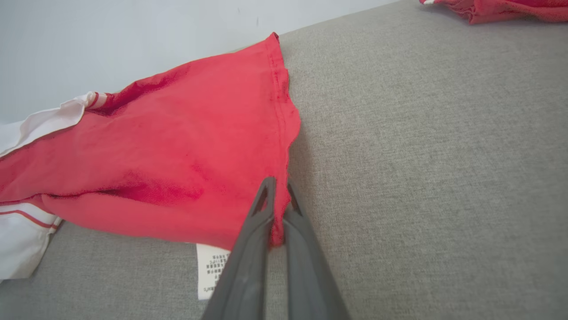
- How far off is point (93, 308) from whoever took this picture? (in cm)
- approx. 14.9 centimeters
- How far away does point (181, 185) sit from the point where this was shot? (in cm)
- approx. 17.0 centimeters
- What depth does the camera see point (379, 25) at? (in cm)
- approx. 26.8 centimeters
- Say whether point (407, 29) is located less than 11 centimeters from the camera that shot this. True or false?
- false
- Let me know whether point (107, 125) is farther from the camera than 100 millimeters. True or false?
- true
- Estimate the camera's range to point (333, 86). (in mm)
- approx. 207 millimeters
